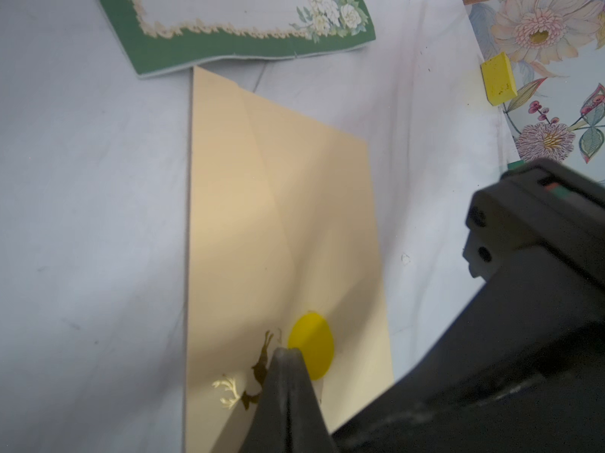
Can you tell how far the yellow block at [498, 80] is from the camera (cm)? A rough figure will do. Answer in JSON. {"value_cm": 39}
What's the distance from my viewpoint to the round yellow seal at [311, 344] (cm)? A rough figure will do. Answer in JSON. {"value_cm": 11}
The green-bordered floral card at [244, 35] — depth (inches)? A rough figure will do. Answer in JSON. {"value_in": 4}
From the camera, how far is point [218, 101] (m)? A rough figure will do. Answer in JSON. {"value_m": 0.10}
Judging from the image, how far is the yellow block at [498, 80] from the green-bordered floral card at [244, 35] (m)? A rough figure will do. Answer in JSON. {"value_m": 0.45}
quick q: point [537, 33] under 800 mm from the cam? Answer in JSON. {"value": true}
